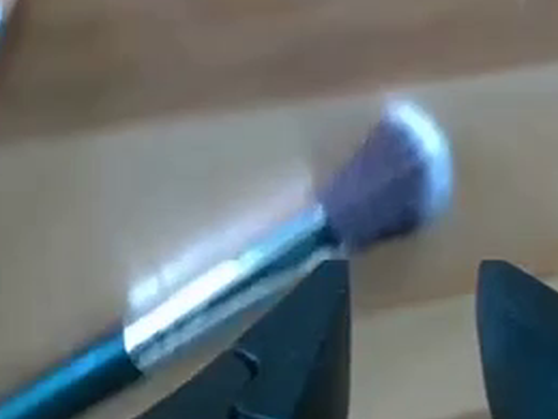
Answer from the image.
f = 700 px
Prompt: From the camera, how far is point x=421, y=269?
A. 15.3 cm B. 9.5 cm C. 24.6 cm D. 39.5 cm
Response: A.

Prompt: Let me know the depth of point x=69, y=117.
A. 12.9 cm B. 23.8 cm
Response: A.

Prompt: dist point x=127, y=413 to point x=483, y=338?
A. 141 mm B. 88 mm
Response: B.

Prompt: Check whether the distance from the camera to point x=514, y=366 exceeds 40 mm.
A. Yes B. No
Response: A.

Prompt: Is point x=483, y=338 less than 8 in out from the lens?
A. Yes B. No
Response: A.

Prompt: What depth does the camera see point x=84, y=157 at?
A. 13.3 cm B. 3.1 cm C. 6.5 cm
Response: A.

